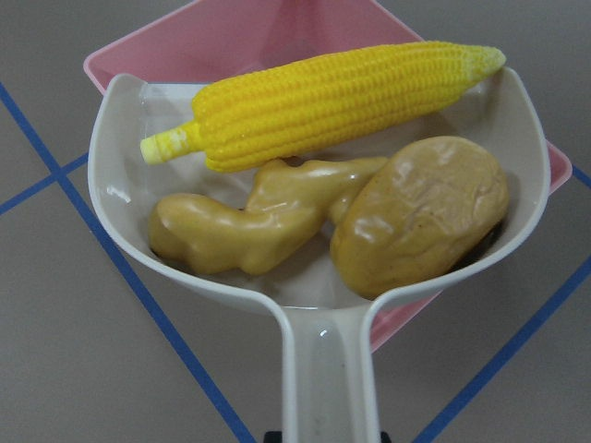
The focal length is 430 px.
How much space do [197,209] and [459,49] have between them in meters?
0.147

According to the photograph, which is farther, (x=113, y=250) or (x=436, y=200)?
(x=113, y=250)

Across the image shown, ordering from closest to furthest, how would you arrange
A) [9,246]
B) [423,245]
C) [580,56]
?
[423,245]
[9,246]
[580,56]

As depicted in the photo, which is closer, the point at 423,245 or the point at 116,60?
the point at 423,245

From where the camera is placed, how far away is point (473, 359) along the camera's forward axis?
1.167 ft

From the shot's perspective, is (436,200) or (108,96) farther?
(108,96)

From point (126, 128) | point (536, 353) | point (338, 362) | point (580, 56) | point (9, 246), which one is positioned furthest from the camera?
point (580, 56)

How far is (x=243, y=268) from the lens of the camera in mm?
193

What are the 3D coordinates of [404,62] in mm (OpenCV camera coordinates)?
(51, -76, 202)

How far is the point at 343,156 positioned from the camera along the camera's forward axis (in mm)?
222

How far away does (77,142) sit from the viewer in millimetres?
438

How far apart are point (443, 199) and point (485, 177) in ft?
0.072

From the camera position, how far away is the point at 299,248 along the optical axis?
0.664 ft

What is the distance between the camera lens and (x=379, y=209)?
6.86 inches

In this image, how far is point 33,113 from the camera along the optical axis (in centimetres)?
45.2

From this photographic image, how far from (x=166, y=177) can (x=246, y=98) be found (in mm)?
60

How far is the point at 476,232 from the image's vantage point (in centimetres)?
17.2

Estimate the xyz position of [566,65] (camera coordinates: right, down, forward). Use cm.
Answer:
(30.7, -18.1, 48.5)

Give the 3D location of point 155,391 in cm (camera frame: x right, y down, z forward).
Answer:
(-11.2, 13.4, 34.3)

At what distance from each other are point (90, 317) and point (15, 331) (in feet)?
0.207

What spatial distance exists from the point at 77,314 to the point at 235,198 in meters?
0.235

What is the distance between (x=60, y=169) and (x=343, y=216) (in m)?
0.350

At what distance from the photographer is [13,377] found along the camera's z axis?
0.346 meters
